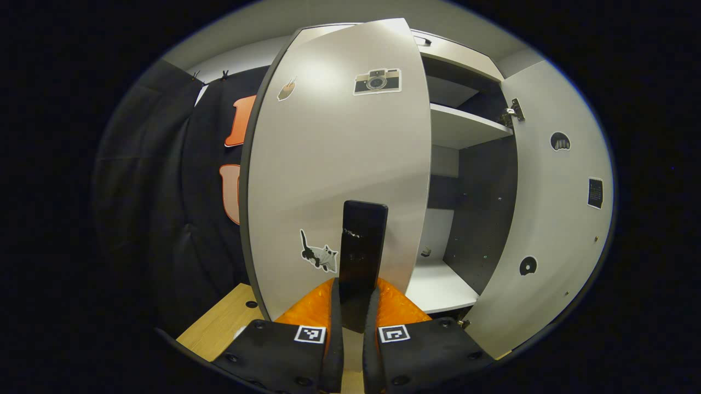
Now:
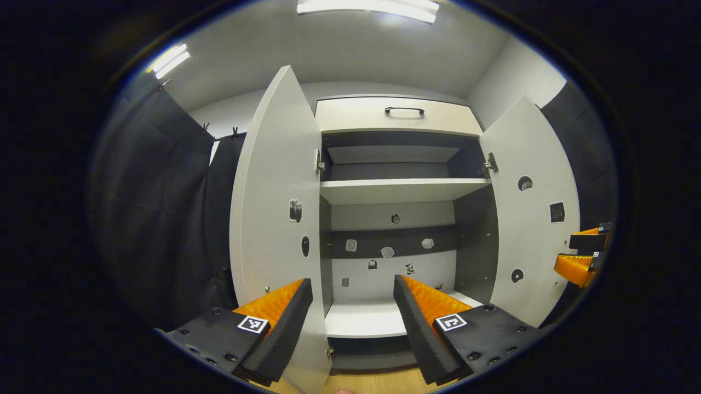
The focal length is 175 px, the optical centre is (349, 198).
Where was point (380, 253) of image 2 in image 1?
hidden
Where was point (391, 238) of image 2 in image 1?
hidden
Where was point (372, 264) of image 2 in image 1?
hidden
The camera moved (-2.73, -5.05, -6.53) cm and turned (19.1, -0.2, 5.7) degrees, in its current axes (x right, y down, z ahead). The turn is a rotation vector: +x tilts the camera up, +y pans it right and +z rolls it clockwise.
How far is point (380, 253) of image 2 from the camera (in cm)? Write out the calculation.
Match in image 1: hidden, so can't triangulate
Depth by eye ~ 61.5 cm
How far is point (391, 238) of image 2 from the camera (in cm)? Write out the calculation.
Match in image 1: hidden, so can't triangulate
Depth by eye ~ 61.2 cm
